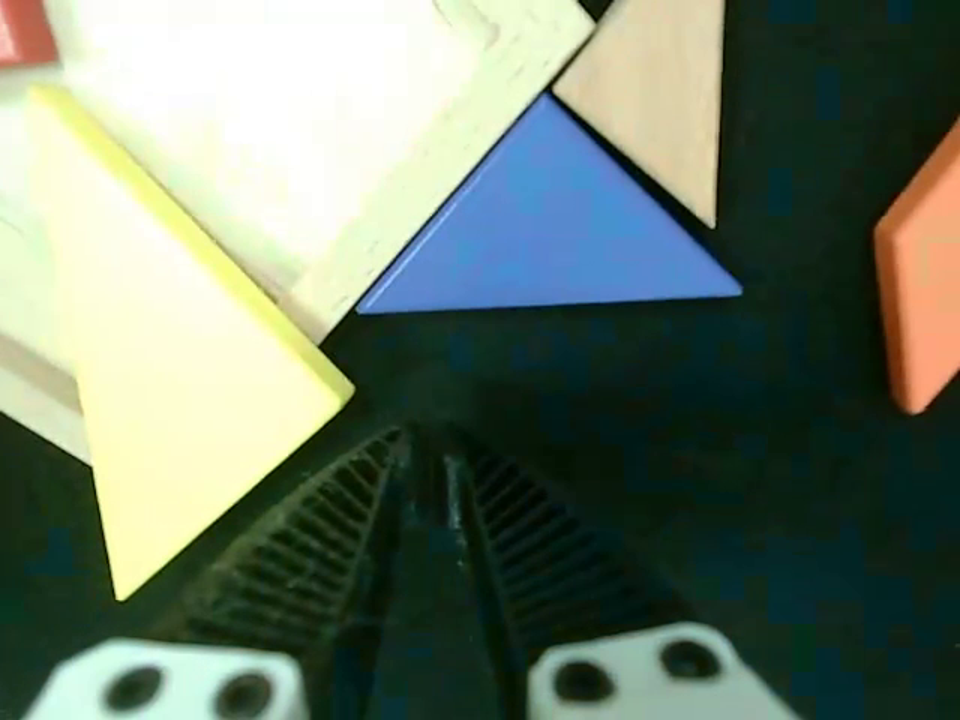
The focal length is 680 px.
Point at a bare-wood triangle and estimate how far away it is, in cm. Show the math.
Pixel: (653, 90)
Endpoints: (569, 107), (719, 114)
Apparent size = √((719 − 569)² + (114 − 107)²) = 150 px
Real size ≈ 2.3 cm
Depth = focal length × real size ÷ apparent size = 680 × 2.3 ÷ 150 = 10.4 cm
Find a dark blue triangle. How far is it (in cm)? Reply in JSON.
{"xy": [555, 225], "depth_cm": 11.2}
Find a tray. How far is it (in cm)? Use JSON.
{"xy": [452, 167], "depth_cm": 11.1}
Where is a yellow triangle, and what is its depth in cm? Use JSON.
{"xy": [167, 377], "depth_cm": 12.8}
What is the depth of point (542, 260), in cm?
11.5
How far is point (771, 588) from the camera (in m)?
0.158
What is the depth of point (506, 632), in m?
0.083
